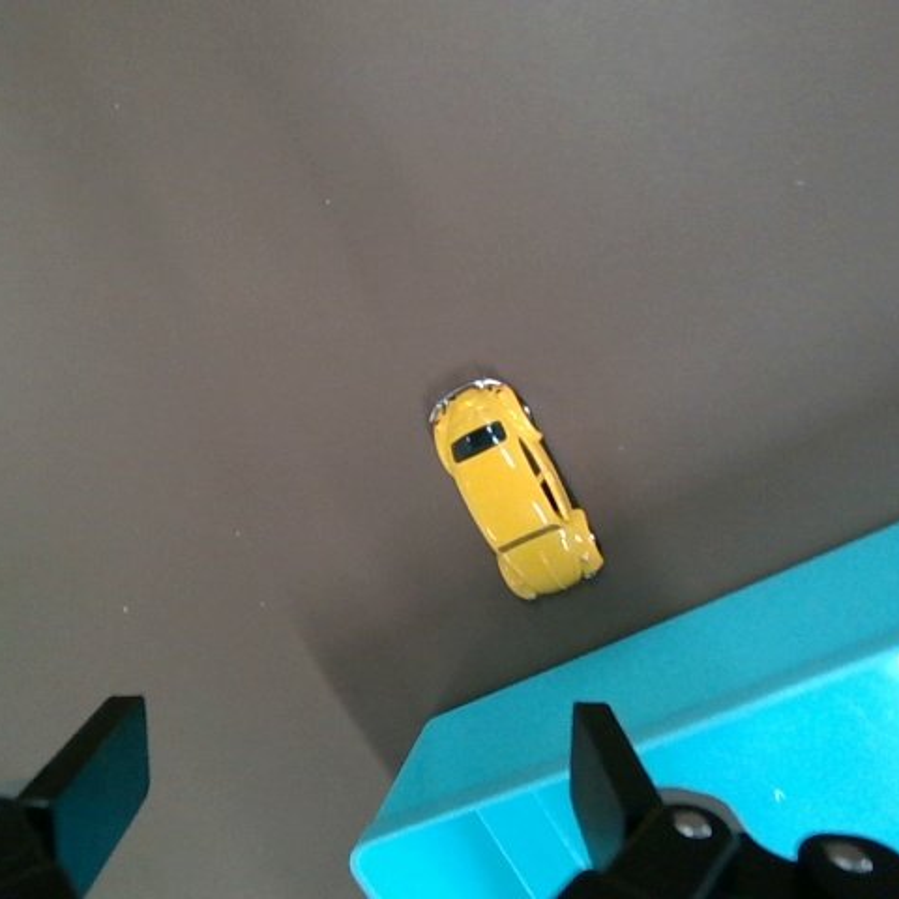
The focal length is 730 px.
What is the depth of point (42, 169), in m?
0.371
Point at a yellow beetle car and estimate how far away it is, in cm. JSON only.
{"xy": [489, 444], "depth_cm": 32.7}
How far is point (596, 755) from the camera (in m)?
0.126
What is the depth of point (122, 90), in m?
0.351
